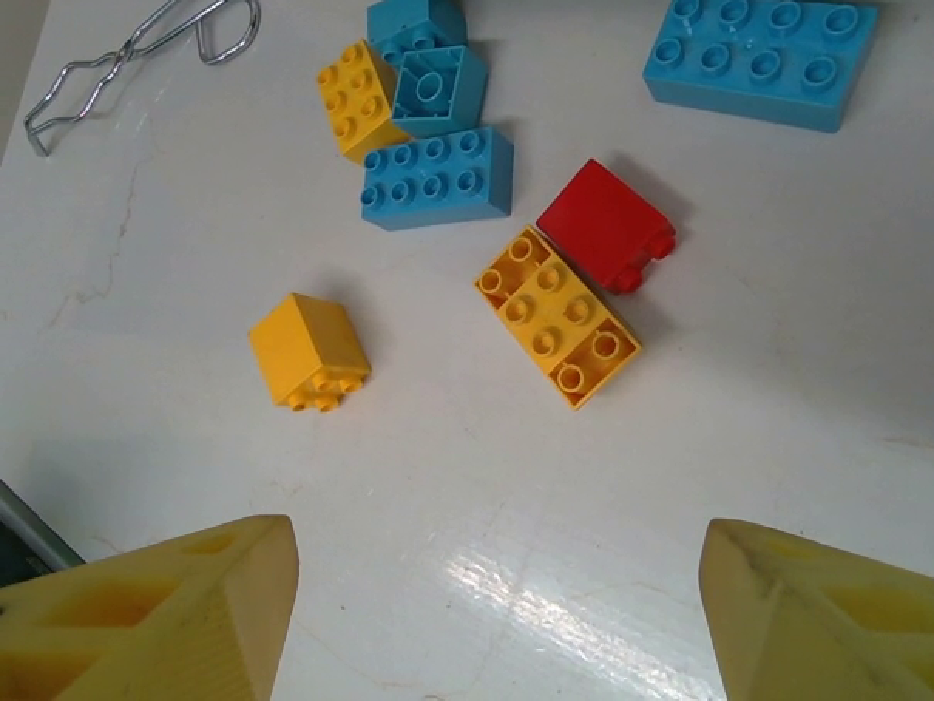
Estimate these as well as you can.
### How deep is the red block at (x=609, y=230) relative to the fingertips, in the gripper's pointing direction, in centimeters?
13.6 cm

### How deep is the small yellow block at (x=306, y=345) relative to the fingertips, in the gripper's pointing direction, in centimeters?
15.2 cm

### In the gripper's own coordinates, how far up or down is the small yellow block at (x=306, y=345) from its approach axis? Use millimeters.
46 mm down

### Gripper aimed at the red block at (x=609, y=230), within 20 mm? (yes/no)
No

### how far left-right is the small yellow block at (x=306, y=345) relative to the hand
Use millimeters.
79 mm to the left

